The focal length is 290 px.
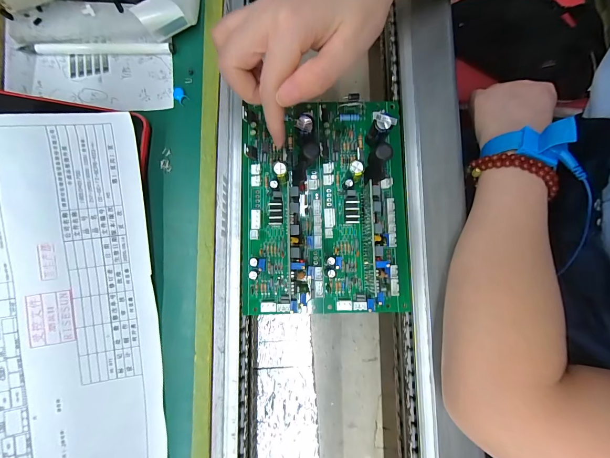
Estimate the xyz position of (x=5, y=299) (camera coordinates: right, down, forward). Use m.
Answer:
(-0.210, 0.049, 0.206)

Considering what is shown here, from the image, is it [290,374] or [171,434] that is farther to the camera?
[290,374]

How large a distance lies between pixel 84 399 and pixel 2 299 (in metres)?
0.091

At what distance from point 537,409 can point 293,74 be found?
22.6 cm

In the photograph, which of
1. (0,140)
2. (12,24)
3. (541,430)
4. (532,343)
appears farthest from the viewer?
(12,24)

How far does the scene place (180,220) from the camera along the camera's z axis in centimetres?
23.3

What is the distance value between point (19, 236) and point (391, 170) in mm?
279

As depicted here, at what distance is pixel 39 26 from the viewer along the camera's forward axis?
24.2 centimetres

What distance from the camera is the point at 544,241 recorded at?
19.7 cm

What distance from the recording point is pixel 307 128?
0.222 meters

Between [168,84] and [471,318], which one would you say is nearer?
[471,318]

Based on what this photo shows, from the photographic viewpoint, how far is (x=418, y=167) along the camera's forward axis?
9.53 inches

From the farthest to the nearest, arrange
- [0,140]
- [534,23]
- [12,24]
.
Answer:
[534,23], [12,24], [0,140]

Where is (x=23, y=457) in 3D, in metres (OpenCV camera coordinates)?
(-0.195, 0.158, 0.204)

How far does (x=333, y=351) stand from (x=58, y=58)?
38.1 cm

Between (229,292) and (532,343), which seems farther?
(229,292)

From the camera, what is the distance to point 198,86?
0.799ft

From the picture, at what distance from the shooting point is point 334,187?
0.248 metres

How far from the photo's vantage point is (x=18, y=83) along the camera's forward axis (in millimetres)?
246

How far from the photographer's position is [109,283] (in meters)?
0.220

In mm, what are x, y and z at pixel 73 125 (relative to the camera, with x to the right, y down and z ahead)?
(-168, -75, 213)

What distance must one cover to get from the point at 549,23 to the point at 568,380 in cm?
60.1

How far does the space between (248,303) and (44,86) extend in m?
0.251
